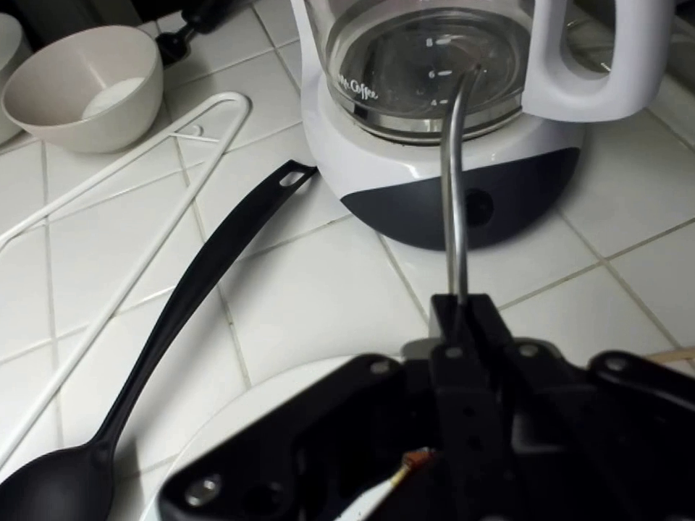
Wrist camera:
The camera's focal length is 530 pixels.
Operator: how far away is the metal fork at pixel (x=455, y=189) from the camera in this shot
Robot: Roughly 6.9 inches
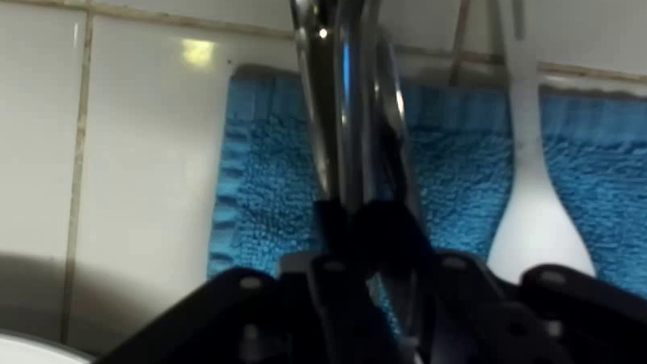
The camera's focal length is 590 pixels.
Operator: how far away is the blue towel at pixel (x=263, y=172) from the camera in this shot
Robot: Roughly 7.1 inches
